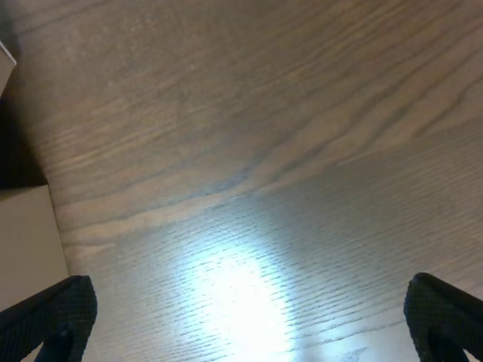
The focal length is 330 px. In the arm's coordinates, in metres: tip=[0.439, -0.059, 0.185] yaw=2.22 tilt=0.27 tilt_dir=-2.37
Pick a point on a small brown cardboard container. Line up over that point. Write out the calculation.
Small brown cardboard container: at (0, 234)
Going straight down, the gripper lands at: (257, 182)
Gap right in the picture ≈ -0.188 m
Gap up in the picture ≈ -0.029 m
Picture right, in the arm's axes = (cos(yaw), sin(yaw)) = (cos(2.22), sin(2.22)) = (-0.605, 0.797)
Picture up, in the arm's axes = (-sin(yaw), cos(yaw)) = (-0.797, -0.605)
Move = gap right × picture right + gap up × picture up = -0.188 × (-0.605, 0.797) + (-0.029) × (-0.797, -0.605) = (0.137, -0.132) m
Goal = tip + move = (0.439, -0.059) + (0.137, -0.132) = (0.576, -0.191) m
Distance to move = √(0.137² + (-0.132)²) = 0.190 m
Lined up to begin with (within 0.02 m)? 0.190 ≥ 0.02, so no
